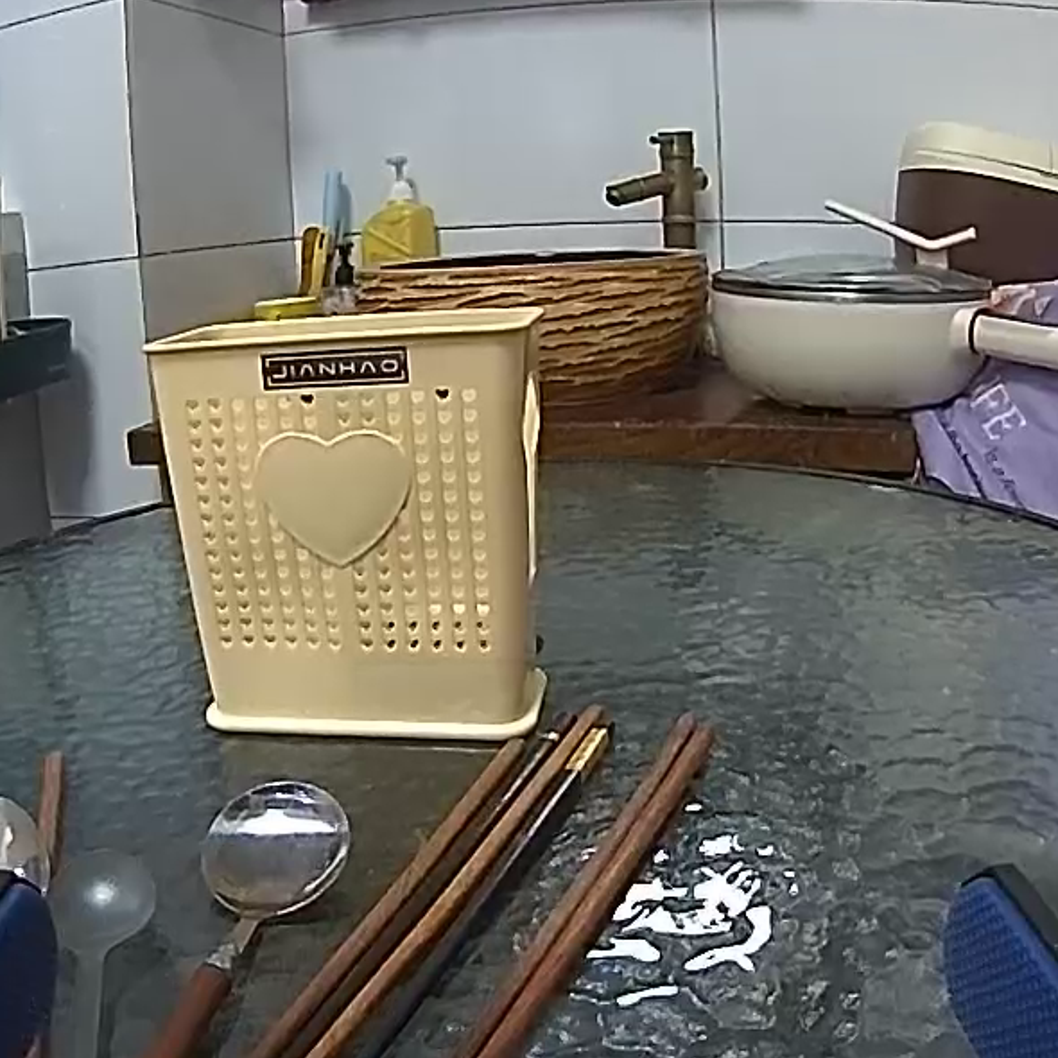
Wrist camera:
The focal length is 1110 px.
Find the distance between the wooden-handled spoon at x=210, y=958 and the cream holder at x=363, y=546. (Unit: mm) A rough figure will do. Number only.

166

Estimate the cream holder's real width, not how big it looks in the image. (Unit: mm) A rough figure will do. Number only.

134

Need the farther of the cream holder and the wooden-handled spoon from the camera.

cream holder

